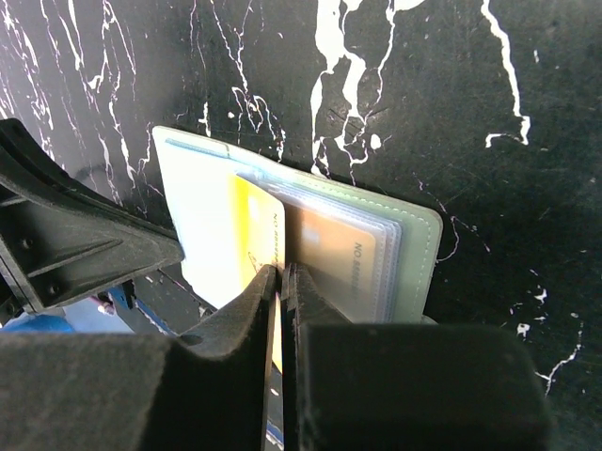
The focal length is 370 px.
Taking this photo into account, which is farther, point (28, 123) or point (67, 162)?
point (28, 123)

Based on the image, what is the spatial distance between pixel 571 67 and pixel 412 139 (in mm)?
41

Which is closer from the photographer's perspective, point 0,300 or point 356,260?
point 356,260

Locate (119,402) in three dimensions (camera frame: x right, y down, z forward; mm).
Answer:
(-15, 14, 29)

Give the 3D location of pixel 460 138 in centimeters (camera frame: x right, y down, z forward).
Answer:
(4.4, -2.5, 10.2)

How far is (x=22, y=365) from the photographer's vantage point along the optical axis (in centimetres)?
3.1

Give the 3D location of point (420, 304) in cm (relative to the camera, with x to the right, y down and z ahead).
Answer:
(4.1, 2.6, 12.8)

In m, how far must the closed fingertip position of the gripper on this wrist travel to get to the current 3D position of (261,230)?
0.021

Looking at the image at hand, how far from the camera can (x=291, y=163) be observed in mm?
149

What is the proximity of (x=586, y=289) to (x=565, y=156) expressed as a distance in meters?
0.036

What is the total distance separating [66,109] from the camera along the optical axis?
0.288m

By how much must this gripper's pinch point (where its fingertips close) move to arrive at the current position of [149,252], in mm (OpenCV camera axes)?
(-82, -3, 68)

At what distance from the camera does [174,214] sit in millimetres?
212

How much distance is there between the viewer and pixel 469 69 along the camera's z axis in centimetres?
9.4

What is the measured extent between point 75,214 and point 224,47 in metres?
0.119

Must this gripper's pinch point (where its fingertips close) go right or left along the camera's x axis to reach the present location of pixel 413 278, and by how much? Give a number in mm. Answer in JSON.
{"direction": "right", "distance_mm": 46}

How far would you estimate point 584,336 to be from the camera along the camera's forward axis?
0.328 ft

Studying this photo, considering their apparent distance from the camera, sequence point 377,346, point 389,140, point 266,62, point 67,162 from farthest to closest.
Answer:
point 67,162 > point 266,62 > point 389,140 > point 377,346

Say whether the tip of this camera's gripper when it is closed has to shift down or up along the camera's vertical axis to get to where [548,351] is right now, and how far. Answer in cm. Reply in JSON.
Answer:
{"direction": "down", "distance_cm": 2.0}

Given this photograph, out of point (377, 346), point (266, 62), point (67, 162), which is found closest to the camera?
point (377, 346)

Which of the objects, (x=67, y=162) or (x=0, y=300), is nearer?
(x=0, y=300)

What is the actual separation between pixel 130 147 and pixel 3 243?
3.58 inches

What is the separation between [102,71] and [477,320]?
24.4 cm

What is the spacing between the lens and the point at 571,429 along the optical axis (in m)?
0.112

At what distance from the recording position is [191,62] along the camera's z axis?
0.166 m

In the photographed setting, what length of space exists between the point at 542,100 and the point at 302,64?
7.5 centimetres

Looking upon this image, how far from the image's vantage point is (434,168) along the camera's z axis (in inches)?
4.35
